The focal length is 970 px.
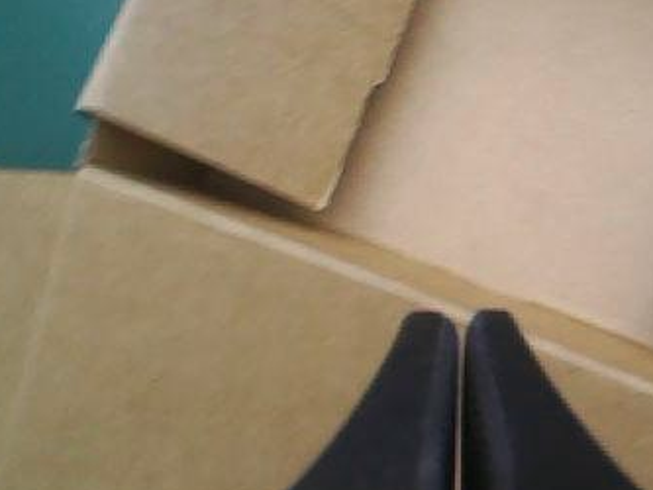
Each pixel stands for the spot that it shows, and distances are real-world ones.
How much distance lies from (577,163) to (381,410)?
326 mm

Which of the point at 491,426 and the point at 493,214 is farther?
the point at 493,214

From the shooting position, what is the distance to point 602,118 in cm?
40.2

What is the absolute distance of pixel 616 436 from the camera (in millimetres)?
259

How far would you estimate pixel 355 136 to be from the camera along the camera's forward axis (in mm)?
423

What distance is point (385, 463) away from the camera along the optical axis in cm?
8.6

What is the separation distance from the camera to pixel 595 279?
0.387 meters

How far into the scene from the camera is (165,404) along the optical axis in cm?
29.3

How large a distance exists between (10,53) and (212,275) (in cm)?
24.1

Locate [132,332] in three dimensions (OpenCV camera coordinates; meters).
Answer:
(-0.055, 0.024, 0.296)

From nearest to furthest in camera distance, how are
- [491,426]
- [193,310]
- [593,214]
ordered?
[491,426]
[193,310]
[593,214]

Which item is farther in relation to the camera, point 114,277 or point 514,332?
point 114,277

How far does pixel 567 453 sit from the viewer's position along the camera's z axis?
0.086 m

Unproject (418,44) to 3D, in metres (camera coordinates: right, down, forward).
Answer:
(0.041, -0.090, 0.426)

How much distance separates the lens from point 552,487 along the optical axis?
0.081 metres

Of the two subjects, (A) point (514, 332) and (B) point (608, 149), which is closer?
(A) point (514, 332)

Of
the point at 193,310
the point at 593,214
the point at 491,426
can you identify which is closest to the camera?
the point at 491,426

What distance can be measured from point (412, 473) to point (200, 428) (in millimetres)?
212

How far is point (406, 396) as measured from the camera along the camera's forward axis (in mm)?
97

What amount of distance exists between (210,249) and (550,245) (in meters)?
0.162

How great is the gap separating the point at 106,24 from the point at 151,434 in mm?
242

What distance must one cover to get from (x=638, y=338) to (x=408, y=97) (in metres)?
0.141

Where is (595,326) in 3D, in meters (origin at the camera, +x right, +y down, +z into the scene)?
(0.107, 0.033, 0.383)
